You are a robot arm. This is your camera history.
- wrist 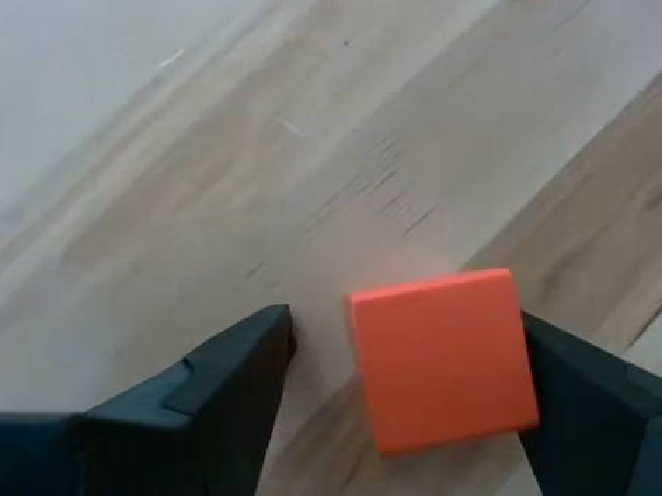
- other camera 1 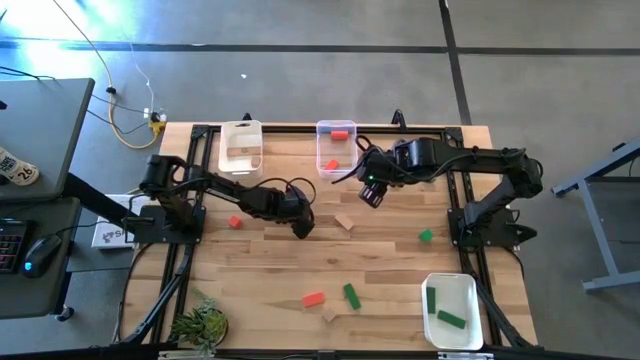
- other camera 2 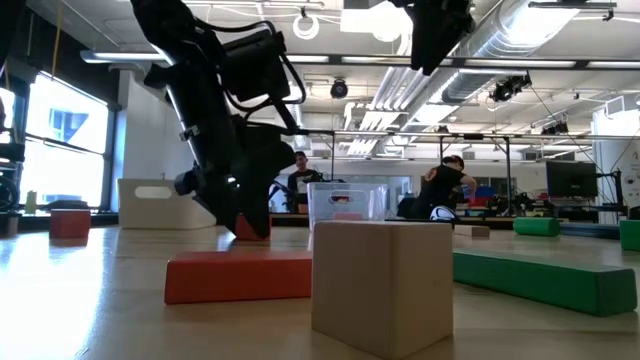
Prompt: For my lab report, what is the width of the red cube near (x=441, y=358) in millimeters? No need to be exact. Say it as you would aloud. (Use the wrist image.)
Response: Twenty-nine millimetres

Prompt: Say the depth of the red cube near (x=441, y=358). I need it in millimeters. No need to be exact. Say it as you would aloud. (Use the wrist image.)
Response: Eighty millimetres

